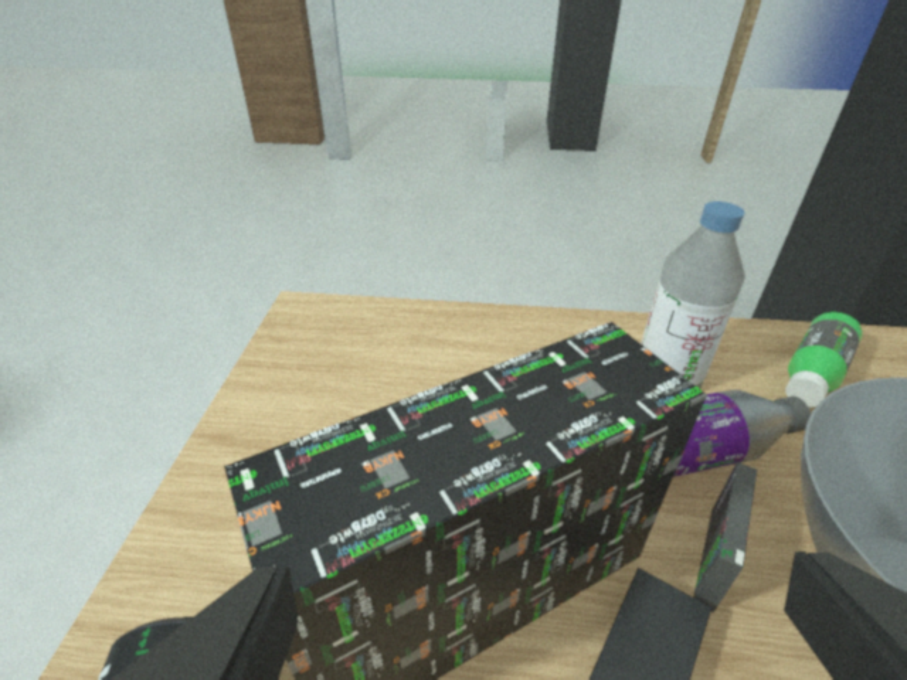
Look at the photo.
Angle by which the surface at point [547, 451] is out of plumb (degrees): 90
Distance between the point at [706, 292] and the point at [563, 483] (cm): 25.9
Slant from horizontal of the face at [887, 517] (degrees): 54
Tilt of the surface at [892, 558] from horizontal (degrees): 0
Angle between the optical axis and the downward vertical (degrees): 51
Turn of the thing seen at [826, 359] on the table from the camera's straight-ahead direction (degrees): 40
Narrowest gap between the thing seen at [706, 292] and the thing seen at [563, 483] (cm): 14.1
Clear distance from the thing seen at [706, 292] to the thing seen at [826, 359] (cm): 6.7
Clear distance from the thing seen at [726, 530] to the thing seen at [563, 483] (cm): 3.8
